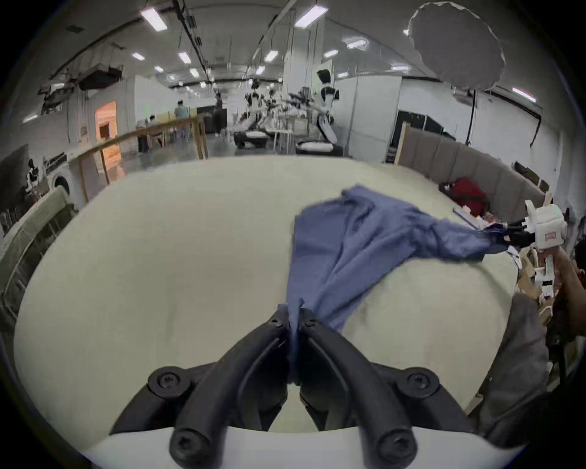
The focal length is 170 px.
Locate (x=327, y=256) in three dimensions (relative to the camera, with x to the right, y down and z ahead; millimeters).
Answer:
(53, 32, 259)

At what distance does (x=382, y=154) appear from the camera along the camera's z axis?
2.490 meters

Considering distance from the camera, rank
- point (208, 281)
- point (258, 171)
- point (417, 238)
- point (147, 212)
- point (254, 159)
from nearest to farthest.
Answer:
1. point (208, 281)
2. point (417, 238)
3. point (147, 212)
4. point (258, 171)
5. point (254, 159)

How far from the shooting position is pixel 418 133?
914 millimetres

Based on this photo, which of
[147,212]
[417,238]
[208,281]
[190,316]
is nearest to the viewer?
[190,316]

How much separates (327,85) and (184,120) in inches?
75.98

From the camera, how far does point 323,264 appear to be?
245 millimetres

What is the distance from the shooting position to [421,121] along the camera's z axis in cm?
270.5

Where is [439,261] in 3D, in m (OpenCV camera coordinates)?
(0.309, 0.056, 0.280)

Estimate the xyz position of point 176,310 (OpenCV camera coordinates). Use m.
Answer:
(-0.145, 0.094, 0.171)

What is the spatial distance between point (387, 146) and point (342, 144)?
1225 mm

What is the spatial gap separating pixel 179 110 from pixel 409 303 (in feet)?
21.264

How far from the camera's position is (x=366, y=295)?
214 millimetres

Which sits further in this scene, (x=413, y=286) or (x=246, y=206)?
(x=246, y=206)

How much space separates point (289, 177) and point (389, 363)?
576 mm

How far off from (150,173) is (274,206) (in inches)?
28.30

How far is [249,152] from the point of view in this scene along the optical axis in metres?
3.016

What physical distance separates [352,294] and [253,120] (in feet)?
12.522

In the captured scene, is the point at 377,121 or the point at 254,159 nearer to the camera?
the point at 254,159

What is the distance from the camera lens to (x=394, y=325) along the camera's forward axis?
0.179 meters

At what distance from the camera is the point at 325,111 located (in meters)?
1.948

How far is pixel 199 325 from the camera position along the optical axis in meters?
0.163

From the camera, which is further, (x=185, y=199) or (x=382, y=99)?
(x=382, y=99)
